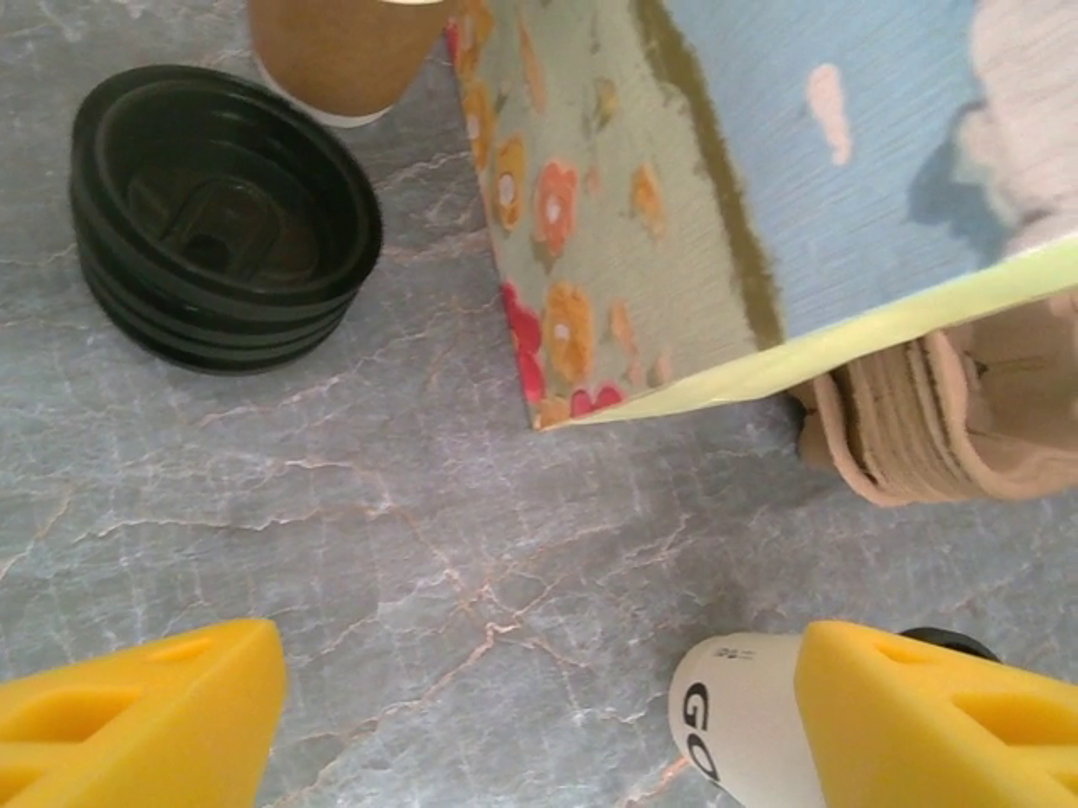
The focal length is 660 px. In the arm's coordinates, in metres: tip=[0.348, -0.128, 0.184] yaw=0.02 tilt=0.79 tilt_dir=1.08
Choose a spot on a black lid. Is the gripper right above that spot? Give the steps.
Black lid: at (229, 223)
Where the gripper would land: (338, 592)
Gap right in the picture ~ -0.049 m
Gap up in the picture ~ 0.118 m
Picture right, in the arm's axes = (cos(yaw), sin(yaw)) = (cos(0.02), sin(0.02)) = (1.000, 0.020)
Picture up, in the arm's axes = (-sin(yaw), cos(yaw)) = (-0.020, 1.000)
Move = gap right * picture right + gap up * picture up = -0.049 * (1.000, 0.020) + 0.118 * (-0.020, 1.000) = (-0.051, 0.117) m
Target = tip + move = (0.348, -0.128) + (-0.051, 0.117) = (0.297, -0.011) m
Distance to move = sqrt((-0.051)**2 + 0.117**2) = 0.128 m
Lined up (within 0.02 m)? 0.128 >= 0.02, so no
